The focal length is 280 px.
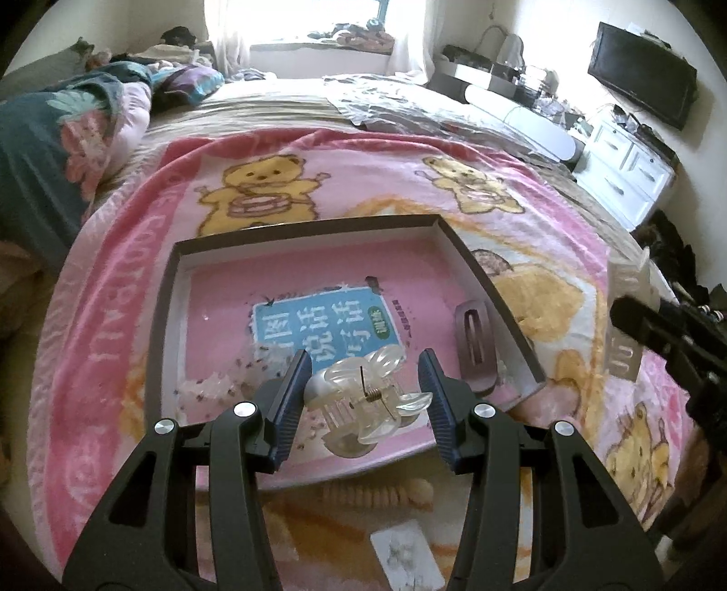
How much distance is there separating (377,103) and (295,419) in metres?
0.98

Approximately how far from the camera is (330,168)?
16.96 inches

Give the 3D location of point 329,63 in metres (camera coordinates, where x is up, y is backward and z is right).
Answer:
(2.033, -1.903, -0.299)

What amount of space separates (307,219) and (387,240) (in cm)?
10.3

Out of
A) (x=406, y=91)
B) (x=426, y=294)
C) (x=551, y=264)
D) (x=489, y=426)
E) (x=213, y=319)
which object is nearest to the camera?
(x=489, y=426)

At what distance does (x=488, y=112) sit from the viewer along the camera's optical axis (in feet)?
5.34

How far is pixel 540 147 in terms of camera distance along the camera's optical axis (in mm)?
1330

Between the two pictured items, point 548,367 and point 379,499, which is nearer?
point 379,499

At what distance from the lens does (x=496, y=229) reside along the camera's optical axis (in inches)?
15.30

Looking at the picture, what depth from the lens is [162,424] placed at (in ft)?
0.20

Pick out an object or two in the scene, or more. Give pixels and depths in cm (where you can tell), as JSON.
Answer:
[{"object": "pink teddy-bear blanket", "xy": [409, 173], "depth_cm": 45.6}, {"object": "shallow dark-rimmed box", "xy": [299, 230], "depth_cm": 27.8}, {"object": "white speckled scrunchie", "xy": [213, 387], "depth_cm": 16.4}, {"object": "beige comb clip", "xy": [377, 493], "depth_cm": 14.6}, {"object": "brown hair clip", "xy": [474, 339], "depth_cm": 22.9}, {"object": "small white card", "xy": [407, 559]}]

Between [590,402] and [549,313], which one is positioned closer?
[590,402]

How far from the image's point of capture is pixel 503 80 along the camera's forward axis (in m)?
1.51

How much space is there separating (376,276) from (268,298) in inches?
4.33

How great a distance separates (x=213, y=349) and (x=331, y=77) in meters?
1.50

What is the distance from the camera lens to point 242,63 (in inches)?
62.95

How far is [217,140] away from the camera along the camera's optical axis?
41.8 centimetres

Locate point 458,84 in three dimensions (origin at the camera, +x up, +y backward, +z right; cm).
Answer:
(177.4, -183.5, 82.8)
